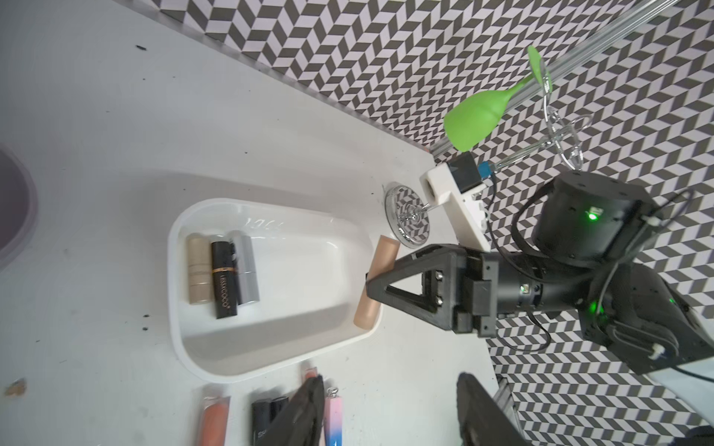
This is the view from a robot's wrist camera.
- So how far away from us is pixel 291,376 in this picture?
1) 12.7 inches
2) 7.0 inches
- 1
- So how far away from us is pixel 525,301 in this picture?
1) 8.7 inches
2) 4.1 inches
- 1
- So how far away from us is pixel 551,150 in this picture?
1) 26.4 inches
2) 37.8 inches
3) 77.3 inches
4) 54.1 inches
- 1
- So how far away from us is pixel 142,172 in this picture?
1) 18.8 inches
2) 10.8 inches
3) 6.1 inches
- 2
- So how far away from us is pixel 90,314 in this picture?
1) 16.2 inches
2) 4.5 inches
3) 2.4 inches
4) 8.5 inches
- 4
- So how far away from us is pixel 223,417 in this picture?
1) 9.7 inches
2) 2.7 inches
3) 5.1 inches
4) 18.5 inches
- 1
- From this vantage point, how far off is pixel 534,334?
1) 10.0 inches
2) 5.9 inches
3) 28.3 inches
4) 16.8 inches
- 3
